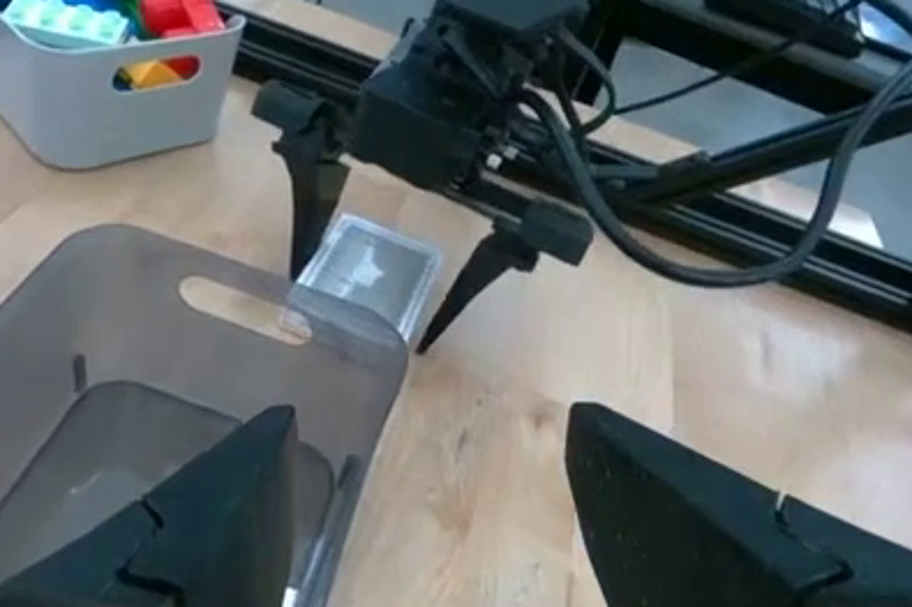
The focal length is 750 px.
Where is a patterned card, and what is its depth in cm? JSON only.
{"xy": [365, 275], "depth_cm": 41.8}
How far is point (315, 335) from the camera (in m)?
0.30
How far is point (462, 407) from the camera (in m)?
0.38
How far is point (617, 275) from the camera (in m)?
0.49
